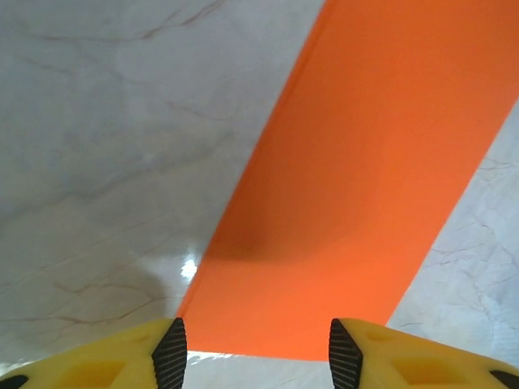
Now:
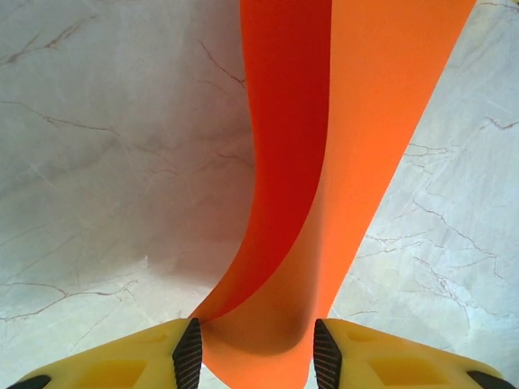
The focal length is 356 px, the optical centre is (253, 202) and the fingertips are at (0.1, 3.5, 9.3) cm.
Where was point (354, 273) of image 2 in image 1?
[411, 285]
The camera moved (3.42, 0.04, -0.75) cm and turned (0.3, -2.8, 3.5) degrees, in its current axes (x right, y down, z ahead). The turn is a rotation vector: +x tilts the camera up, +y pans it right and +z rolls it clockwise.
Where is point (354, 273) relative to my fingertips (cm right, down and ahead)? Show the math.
Same point in image 1: (411, 285)
Lens distortion: small
Without the rotation = (411, 285) rotated by (-0.3, 2.8, -3.5) degrees = (438, 278)
Shift in x = 438 - 354 = 84 px
Pixels from centre = 438 - 253 = 185 px
Depth = (focal length * move right - pixels from centre * move ahead) / shift = (356 * 3.42 - 185 * (-0.75)) / 84 = (1217.52 - (-138.75)) / 84 = 1356.27 / 84 = 16.1 cm
Right of the camera = (x - centre x) * depth / focal length = (354 - 253) * 16.1 / 356 = 4.6 cm
Down from the camera = (y - centre y) * depth / focal length = (273 - 202) * 16.1 / 356 = 3.2 cm
From the fingertips = (right, down, depth) - fingertips = (4.6, 3.2, 16.1) - (0.1, 3.5, 9.3) = (4.5, -0.3, 6.8) cm
Would the fingertips close on that exact spot? no
